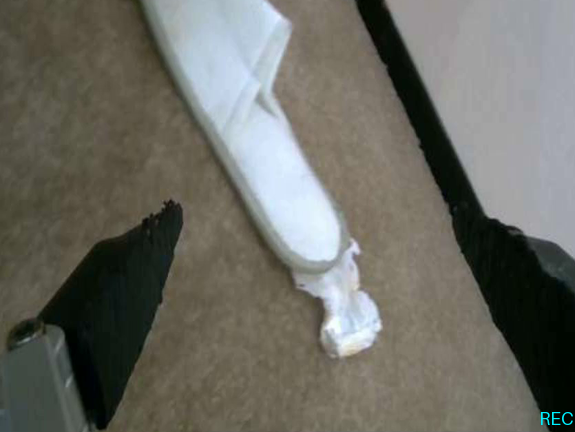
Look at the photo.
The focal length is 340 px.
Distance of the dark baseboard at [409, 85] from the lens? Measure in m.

Roughly 0.594m from the viewpoint.

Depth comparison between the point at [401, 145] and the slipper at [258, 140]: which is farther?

I think the point at [401, 145].

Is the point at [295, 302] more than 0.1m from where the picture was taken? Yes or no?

yes

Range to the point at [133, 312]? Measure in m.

That's 0.089m.

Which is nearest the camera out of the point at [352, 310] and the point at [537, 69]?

I'd say the point at [352, 310].

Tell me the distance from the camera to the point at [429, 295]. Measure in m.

The depth is 0.439m.

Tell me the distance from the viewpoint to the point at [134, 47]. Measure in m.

The depth is 0.260m.

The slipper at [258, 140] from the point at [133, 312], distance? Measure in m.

0.214m or so.

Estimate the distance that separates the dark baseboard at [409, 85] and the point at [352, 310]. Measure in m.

Around 0.413m, point to point.

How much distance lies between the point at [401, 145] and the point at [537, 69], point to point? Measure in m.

I'd say 0.204m.

